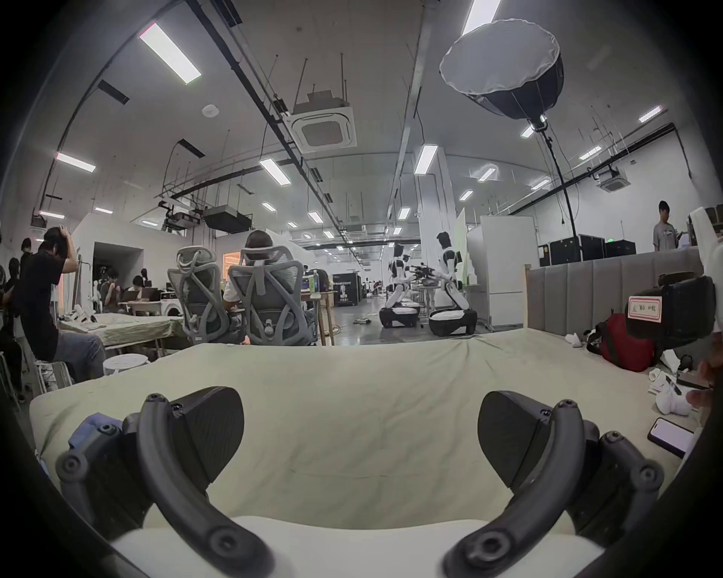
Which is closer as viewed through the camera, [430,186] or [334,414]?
[334,414]

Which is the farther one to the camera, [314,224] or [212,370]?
[314,224]

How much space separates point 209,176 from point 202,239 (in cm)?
221.3

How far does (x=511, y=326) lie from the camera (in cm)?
277.8

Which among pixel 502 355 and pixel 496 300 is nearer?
pixel 502 355

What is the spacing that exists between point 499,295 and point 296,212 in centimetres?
709.2

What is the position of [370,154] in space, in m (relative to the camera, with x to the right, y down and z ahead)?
(0.251, -4.136, 5.750)

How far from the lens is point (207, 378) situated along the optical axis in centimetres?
58.8

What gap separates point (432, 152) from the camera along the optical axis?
360.7 centimetres

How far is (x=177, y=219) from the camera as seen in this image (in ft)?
16.686

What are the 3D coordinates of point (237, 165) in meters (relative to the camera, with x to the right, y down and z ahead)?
(-3.767, -3.758, 5.093)

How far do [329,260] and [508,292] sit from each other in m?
5.981

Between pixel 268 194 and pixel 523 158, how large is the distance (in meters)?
9.010

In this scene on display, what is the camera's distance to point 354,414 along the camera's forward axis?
43.6cm

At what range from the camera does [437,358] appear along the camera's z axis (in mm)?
781

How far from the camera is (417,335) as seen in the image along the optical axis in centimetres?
322.5

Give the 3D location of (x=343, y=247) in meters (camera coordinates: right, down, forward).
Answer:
(-0.657, -1.541, 7.638)

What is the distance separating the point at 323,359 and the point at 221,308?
107.2 centimetres

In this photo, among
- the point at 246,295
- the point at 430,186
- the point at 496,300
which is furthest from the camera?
the point at 430,186

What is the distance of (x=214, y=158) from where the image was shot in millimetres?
4640

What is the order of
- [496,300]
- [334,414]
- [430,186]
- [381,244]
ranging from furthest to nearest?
[381,244] > [430,186] > [496,300] > [334,414]

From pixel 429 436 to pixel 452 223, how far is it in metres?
6.339

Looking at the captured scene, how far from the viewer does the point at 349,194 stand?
24.593 ft
